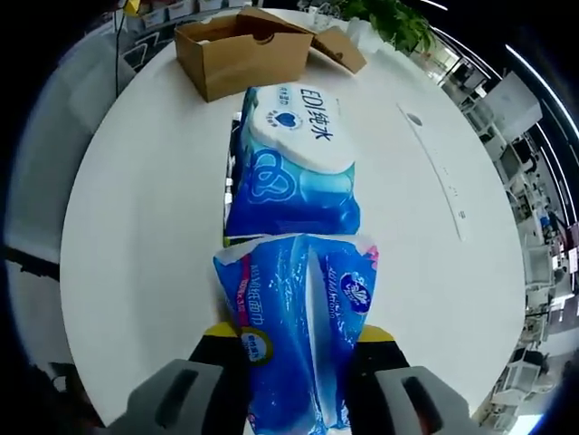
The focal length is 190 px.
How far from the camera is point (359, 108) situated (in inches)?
9.68

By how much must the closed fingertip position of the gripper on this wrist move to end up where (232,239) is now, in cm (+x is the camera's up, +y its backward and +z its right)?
(5.1, 0.0, -5.7)

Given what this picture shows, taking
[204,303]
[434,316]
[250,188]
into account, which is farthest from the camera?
[434,316]

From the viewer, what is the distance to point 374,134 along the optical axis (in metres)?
0.231

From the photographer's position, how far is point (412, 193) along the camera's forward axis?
21.4cm

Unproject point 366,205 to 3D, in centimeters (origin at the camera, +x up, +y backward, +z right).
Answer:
(3.0, -19.0, 7.0)

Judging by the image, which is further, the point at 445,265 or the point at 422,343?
the point at 445,265

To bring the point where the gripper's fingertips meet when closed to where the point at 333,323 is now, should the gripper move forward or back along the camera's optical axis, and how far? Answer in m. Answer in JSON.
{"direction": "back", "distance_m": 0.051}

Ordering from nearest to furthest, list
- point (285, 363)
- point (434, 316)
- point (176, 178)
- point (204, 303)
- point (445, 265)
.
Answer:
point (285, 363) < point (204, 303) < point (176, 178) < point (434, 316) < point (445, 265)

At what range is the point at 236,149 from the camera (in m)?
0.163

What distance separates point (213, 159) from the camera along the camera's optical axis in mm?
166

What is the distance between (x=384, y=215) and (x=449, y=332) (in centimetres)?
18.7

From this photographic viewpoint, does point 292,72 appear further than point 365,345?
Yes

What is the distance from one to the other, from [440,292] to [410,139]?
245 millimetres

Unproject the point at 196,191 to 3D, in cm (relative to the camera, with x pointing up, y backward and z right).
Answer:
(3.8, -15.3, -9.3)

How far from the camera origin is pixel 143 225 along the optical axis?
0.133 m

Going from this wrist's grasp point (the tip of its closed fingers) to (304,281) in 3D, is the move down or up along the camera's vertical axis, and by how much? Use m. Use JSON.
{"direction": "up", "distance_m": 0.035}

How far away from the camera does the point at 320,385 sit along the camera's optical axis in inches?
2.60

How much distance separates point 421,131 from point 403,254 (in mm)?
271

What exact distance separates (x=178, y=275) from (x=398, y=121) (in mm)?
383

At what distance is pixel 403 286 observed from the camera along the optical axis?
0.173 m

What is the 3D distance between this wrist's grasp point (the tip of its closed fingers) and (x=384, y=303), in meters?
0.079

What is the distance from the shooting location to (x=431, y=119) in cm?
32.4

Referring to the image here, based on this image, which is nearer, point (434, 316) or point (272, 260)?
point (272, 260)

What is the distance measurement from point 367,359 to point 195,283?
0.131 metres

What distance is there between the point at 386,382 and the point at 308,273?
58mm

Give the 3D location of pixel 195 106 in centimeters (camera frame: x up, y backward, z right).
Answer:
(16.7, -18.2, -13.5)
